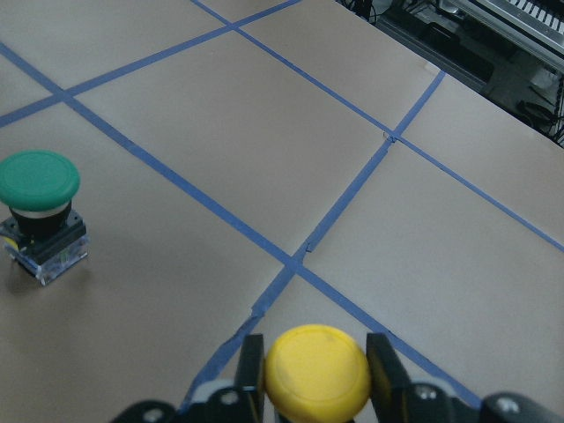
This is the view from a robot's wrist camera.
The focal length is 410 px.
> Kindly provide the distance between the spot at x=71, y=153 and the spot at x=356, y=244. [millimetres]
about 234 mm
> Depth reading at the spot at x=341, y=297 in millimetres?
about 307 mm
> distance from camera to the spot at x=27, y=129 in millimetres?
about 305 mm
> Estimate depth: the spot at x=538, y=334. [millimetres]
about 350 mm
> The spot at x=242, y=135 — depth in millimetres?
about 381 mm
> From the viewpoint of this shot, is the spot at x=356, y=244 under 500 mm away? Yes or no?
yes
